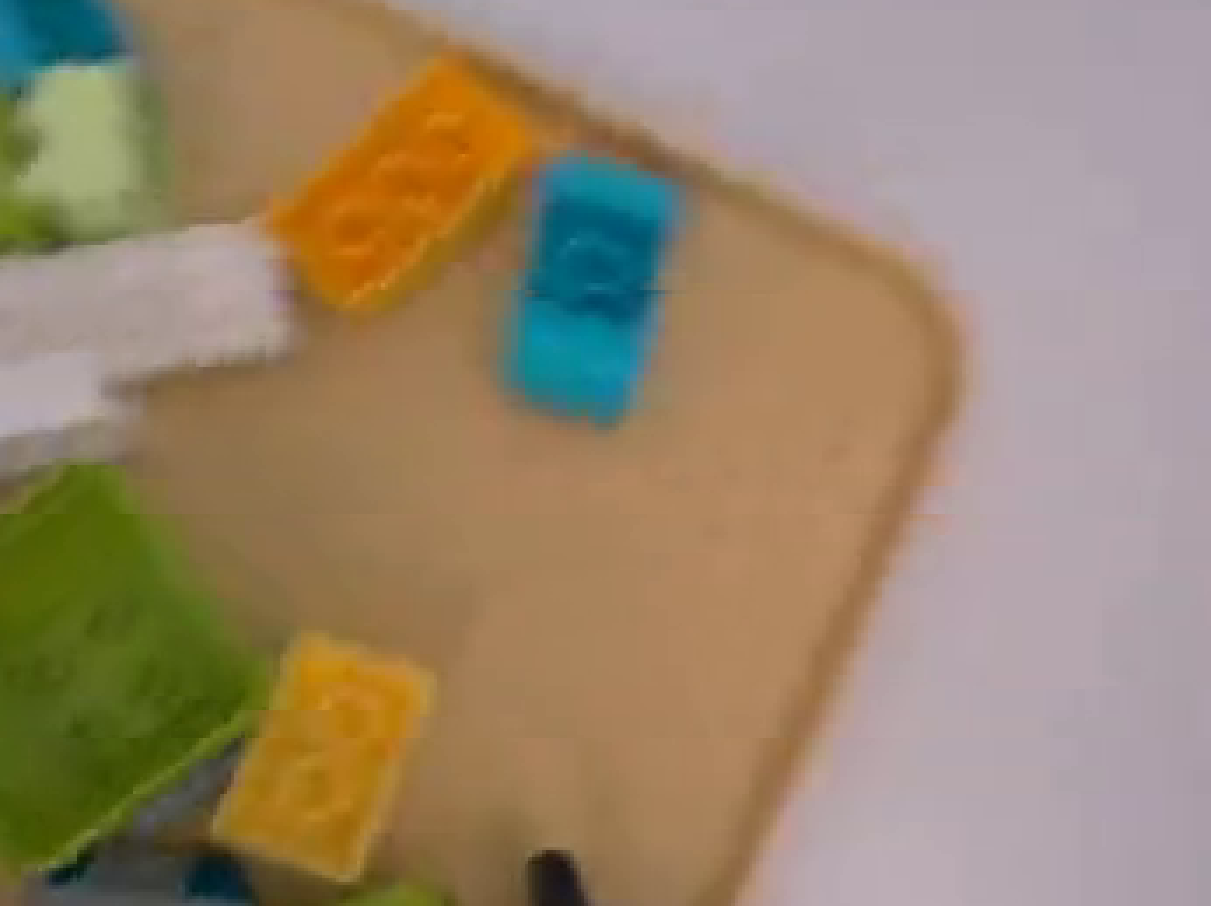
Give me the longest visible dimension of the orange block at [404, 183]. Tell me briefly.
around 6.7 cm
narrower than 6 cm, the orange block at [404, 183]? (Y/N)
Y
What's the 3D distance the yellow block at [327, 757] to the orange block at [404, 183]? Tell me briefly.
About 13.7 cm.
